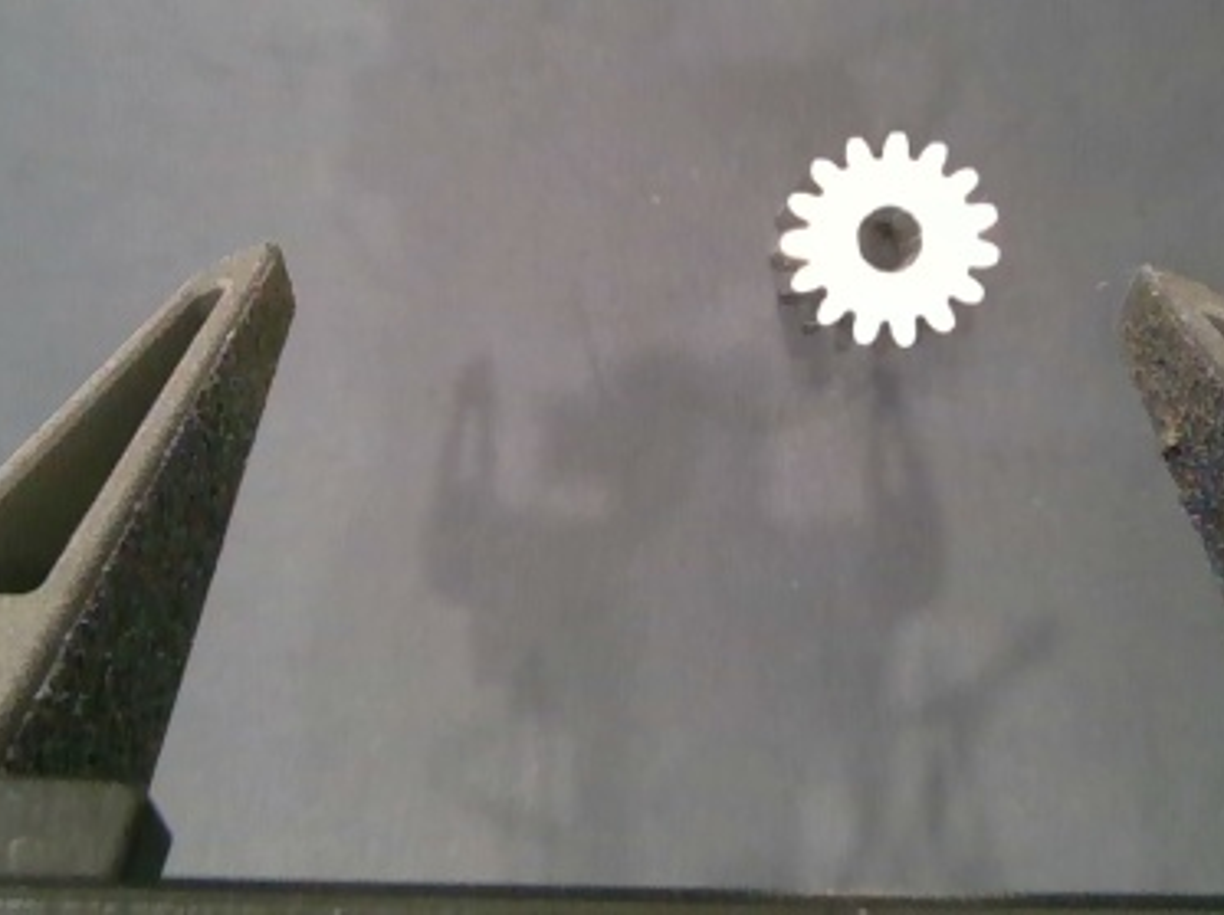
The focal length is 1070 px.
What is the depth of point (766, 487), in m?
0.282
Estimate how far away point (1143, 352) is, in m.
0.121
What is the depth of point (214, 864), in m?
0.287
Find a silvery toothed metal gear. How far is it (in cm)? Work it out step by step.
Pixel: (884, 247)
Edge pixels: (788, 200), (972, 271)
Size in the image = sqrt((972 - 788)^2 + (271 - 200)^2) = 197 px
Real size: about 4.6 cm
Depth = focal length * real size / size in the image = 1070 * 4.6 / 197 = 25.0 cm
